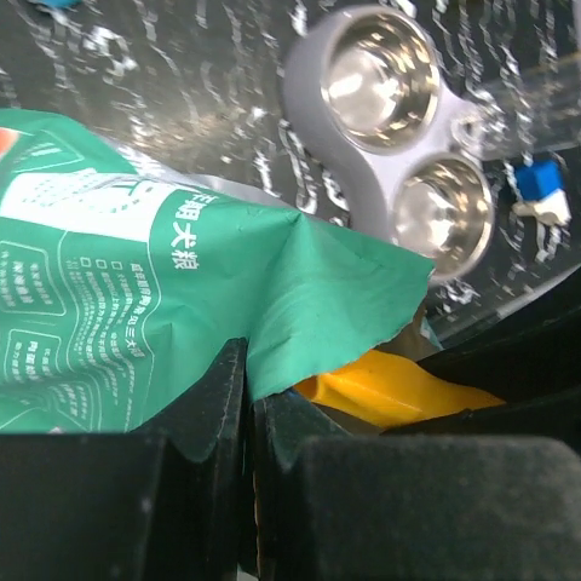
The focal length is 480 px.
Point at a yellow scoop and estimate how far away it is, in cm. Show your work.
Location: (385, 390)
Endpoints: (388, 426), (412, 361)
Size in the image = √((412 - 388)² + (426 - 361)²) = 69 px
True size ≈ 2.6 cm
Distance = focal length · true size / size in the image = 480 · 2.6 / 69 = 18.1 cm
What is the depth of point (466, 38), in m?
0.538
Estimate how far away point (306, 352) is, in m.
0.115
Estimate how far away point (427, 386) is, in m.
0.174
